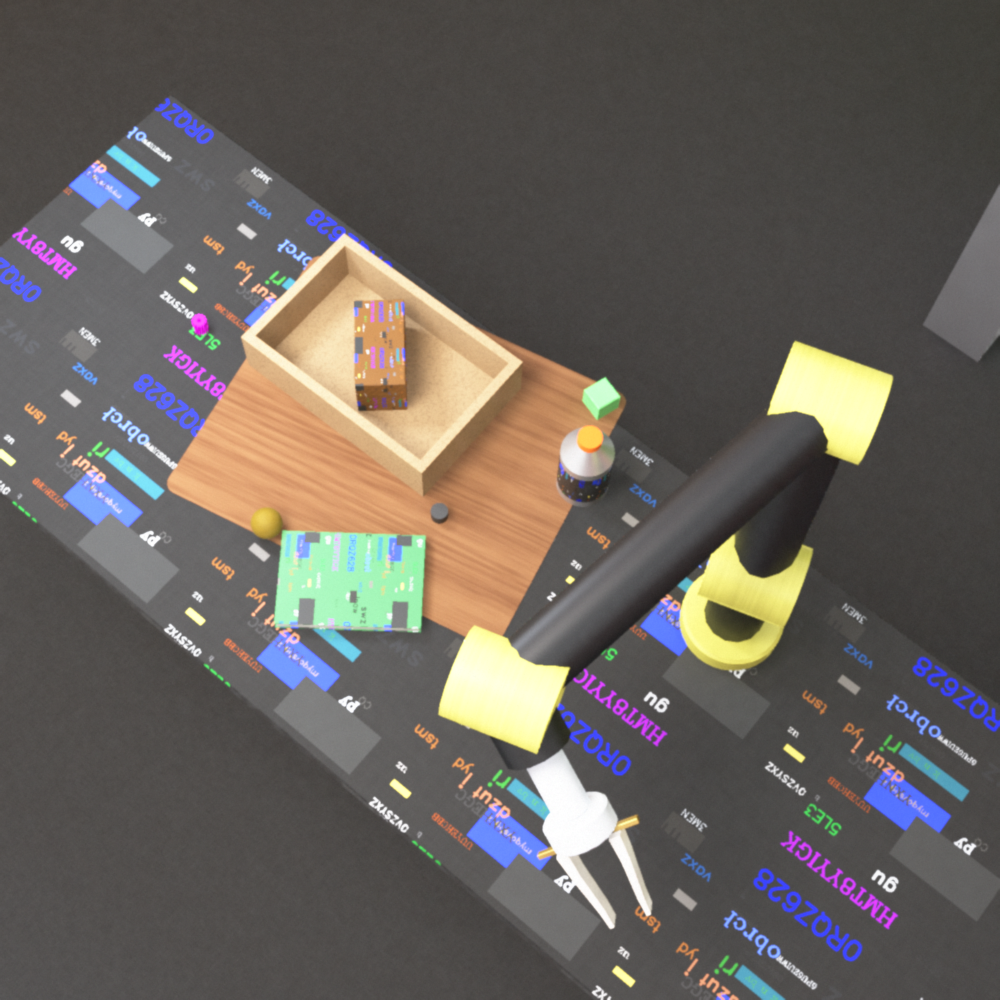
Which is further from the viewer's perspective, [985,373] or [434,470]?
[985,373]

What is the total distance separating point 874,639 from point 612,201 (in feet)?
4.933

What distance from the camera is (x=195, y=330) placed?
6.809ft

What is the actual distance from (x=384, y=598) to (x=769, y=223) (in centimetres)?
159.1

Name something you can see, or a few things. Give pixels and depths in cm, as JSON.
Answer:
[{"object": "box", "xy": [380, 355], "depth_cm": 198.5}, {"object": "cap", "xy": [439, 513], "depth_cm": 196.6}]

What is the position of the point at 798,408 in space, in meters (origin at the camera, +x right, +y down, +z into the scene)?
(0.295, -0.090, 1.544)

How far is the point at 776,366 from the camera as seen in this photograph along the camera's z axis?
120.19 inches

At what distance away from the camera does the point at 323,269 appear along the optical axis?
2040 mm

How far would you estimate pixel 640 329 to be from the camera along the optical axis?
307.9 cm

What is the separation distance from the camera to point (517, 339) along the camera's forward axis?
3065 mm

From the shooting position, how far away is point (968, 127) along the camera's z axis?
10.774 ft

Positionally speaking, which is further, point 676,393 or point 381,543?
point 676,393

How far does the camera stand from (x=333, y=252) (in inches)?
80.48

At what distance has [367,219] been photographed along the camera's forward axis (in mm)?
3165

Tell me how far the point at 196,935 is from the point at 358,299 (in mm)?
1164

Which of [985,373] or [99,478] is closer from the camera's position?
[99,478]

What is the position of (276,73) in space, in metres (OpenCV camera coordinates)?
(-0.472, -0.901, 3.302)

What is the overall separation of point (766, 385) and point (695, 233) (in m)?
0.365
